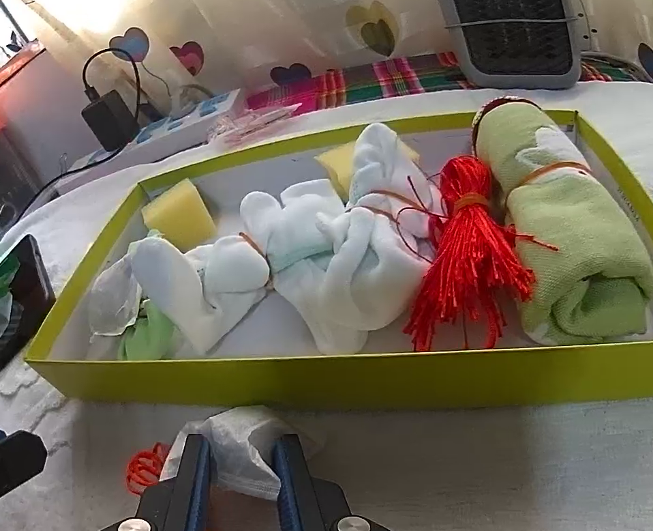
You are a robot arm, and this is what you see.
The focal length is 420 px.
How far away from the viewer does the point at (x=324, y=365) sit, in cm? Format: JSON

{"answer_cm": 11.8}

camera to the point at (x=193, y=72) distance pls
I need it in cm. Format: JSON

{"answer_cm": 47.9}

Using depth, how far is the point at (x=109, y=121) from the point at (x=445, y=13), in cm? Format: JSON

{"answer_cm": 37.1}

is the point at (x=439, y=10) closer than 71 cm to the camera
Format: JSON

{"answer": true}

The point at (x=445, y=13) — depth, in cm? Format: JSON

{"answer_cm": 30.6}

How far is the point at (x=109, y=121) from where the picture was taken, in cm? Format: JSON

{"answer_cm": 42.1}

